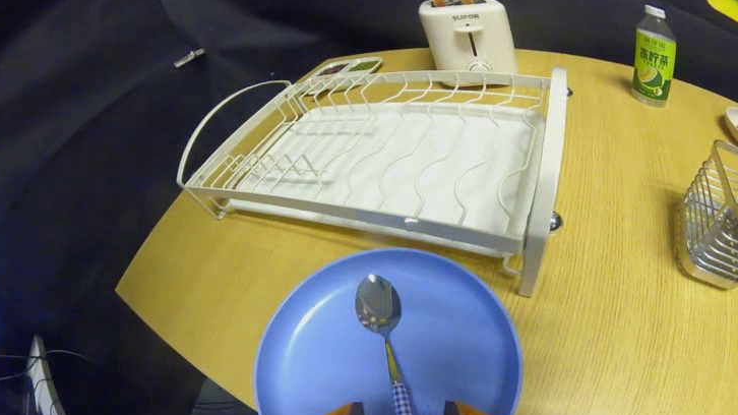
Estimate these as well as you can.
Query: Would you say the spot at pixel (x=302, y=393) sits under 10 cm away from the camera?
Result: No.
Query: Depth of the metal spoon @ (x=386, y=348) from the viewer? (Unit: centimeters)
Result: 21.1
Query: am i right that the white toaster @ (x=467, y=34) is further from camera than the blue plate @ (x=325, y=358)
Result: Yes.
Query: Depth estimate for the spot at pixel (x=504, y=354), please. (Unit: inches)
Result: 7.0
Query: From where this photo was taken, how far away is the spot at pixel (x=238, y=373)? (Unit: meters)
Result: 0.243
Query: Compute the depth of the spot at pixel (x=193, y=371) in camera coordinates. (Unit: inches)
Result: 37.9
